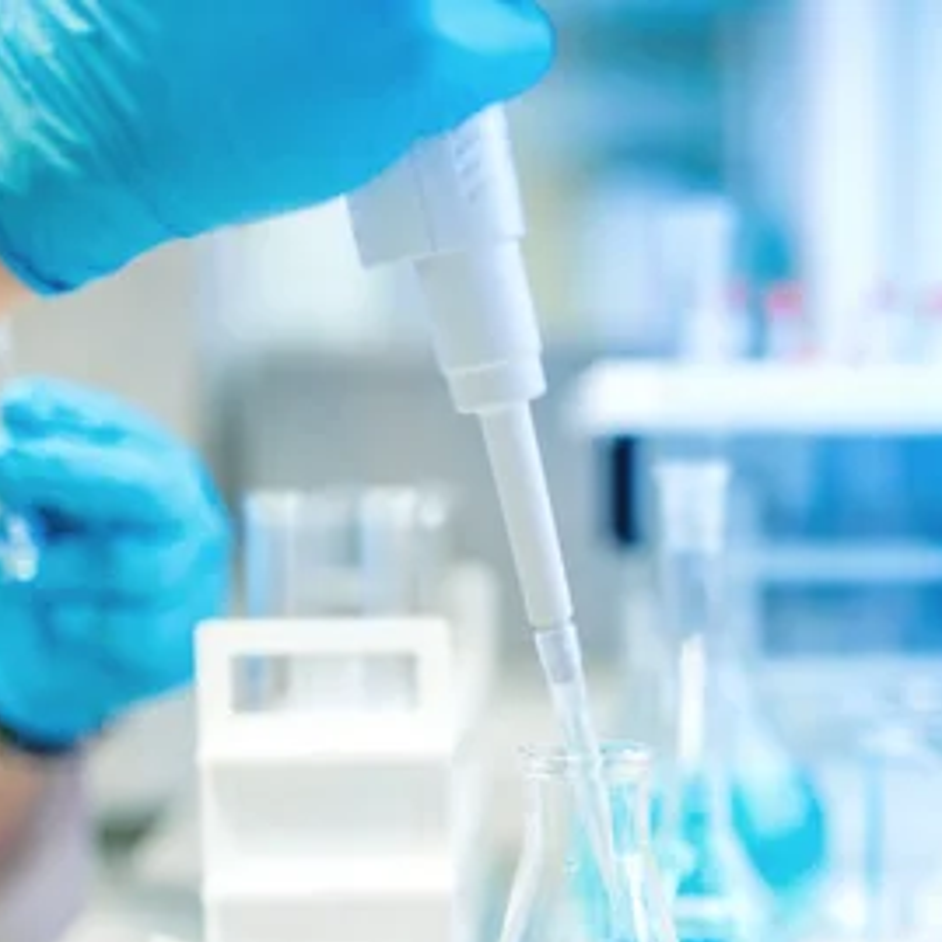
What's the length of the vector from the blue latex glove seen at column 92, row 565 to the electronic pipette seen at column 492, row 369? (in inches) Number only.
11.6
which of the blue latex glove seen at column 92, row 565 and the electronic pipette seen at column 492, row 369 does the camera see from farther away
blue latex glove
